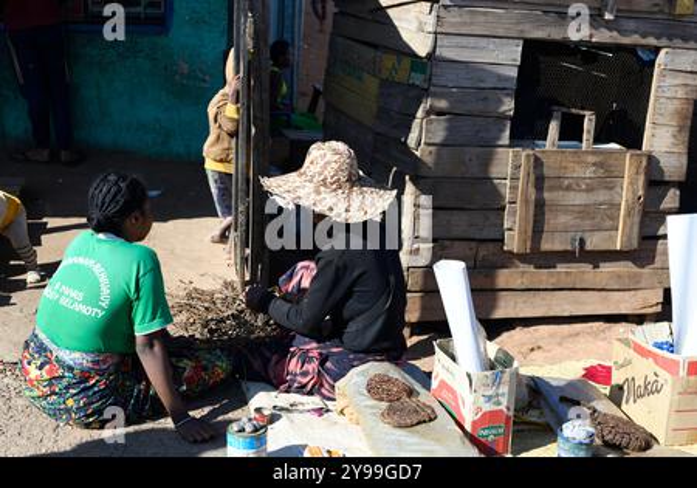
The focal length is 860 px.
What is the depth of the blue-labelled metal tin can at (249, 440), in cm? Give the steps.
Opposite edges: (226, 442), (267, 442)
Actual size ≈ 17.3 cm
Apparent size = 267 − 226 = 41 px
Distance from the camera = focal length × actual size ÷ apparent size = 860 × 17.3 ÷ 41 = 362.9 cm
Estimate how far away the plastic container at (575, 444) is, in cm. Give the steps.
Opposite edges: (556, 444), (593, 444)
Actual size ≈ 16.5 cm
Apparent size = 593 − 556 = 37 px
Distance from the camera = focal length × actual size ÷ apparent size = 860 × 16.5 ÷ 37 = 383.5 cm
